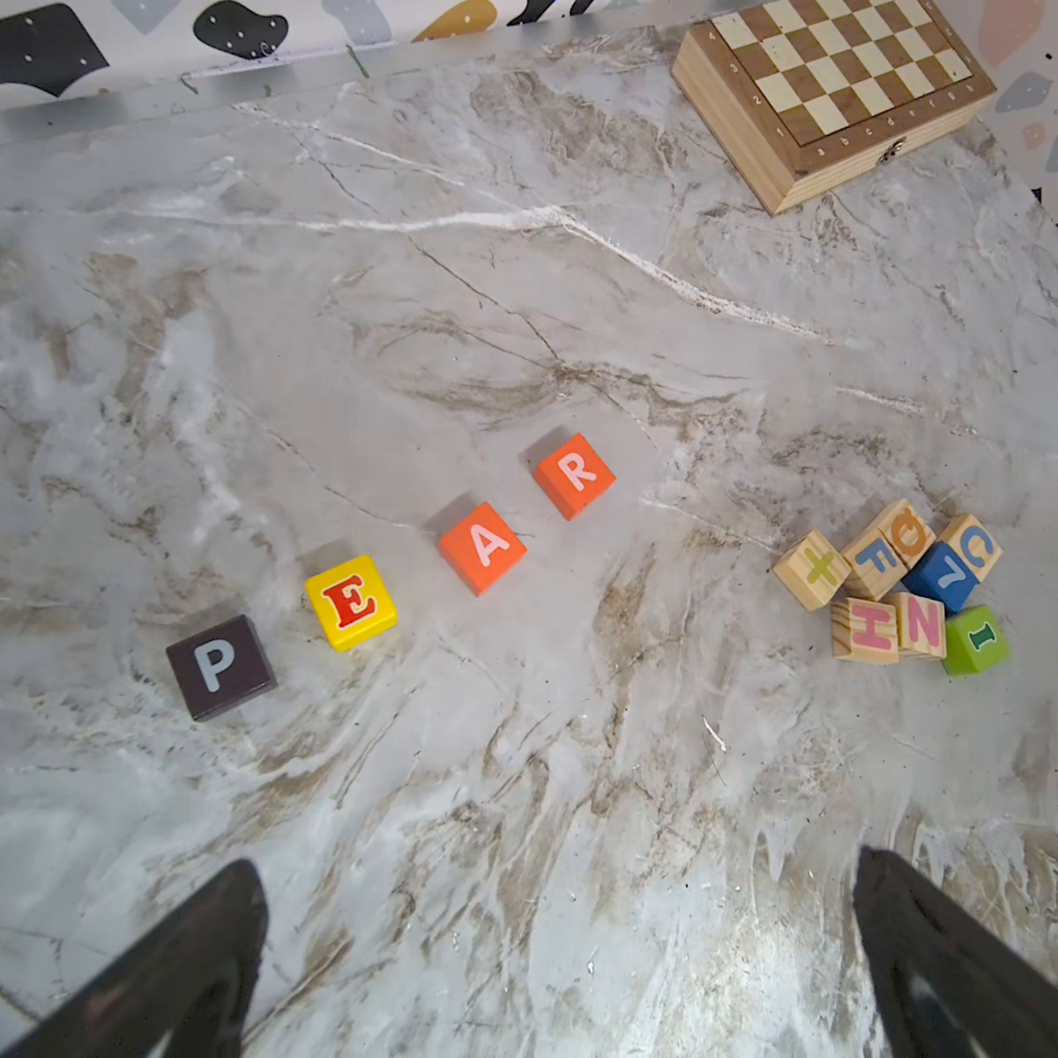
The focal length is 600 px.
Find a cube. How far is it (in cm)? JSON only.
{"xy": [813, 570], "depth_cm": 31.8}
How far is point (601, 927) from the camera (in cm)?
25.7
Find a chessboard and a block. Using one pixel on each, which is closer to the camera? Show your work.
Chessboard: at (824, 85), depth ~ 40.3 cm
Block: at (354, 607), depth ~ 24.6 cm
Comparison: 24.6 < 40.3
Closer to the camera: block
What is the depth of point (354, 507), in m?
0.28
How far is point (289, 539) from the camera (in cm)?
26.5
